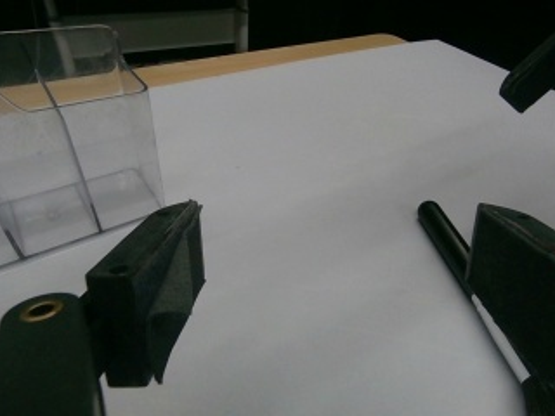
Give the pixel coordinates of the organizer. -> (37, 146)
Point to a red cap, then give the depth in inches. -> I can't tell, because I don't see any red cap.
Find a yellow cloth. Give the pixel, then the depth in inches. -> I can't find the yellow cloth in this picture.
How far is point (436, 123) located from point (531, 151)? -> 3.8 inches.
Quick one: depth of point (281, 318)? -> 7.9 inches.
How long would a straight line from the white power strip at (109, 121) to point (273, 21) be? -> There isn't a white power strip in this view.
